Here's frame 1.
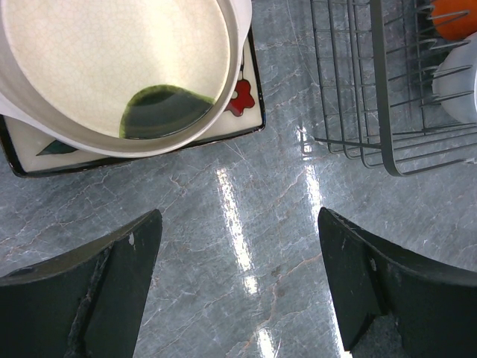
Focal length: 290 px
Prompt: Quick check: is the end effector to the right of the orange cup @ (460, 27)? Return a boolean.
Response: false

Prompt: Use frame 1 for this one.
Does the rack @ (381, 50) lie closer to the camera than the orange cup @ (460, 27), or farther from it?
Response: closer

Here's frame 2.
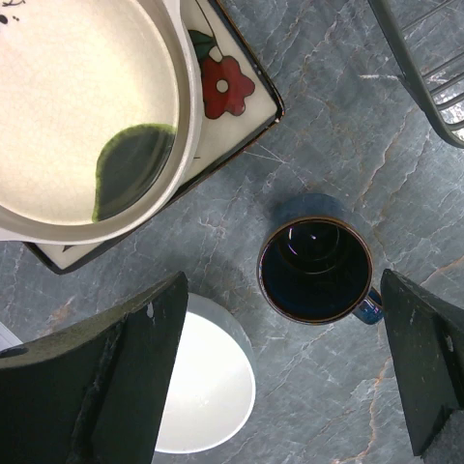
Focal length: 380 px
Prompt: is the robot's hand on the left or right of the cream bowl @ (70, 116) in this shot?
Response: right

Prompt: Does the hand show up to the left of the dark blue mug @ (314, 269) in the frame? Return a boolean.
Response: true

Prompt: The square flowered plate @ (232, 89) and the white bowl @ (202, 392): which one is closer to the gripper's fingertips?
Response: square flowered plate

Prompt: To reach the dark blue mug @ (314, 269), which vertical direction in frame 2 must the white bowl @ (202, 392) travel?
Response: up

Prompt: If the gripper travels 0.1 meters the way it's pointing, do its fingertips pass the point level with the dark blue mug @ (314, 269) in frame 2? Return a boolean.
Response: true

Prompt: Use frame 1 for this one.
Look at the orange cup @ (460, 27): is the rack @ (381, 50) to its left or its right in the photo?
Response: left

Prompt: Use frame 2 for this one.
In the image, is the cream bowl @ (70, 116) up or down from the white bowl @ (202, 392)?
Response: up

